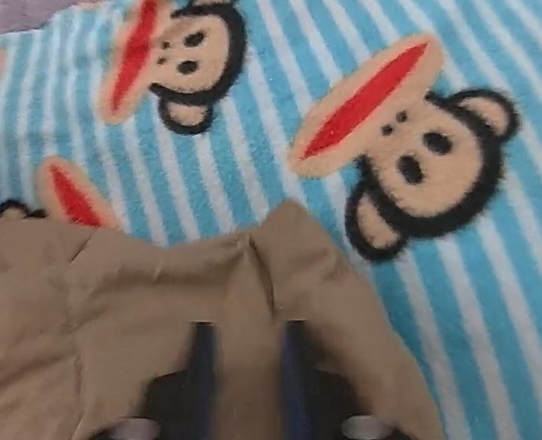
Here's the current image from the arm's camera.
Of the surface at x=460, y=289 and the surface at x=13, y=342, the one nearer the lens is the surface at x=13, y=342.
Seen from the camera, the surface at x=140, y=164 lies at a depth of 19.4cm.
The camera is separated from the surface at x=126, y=438 by 7.2cm.
Seen from the camera, the surface at x=525, y=395 lies at a depth of 12.7cm.
The camera is separated from the surface at x=326, y=40 by 19.1cm.
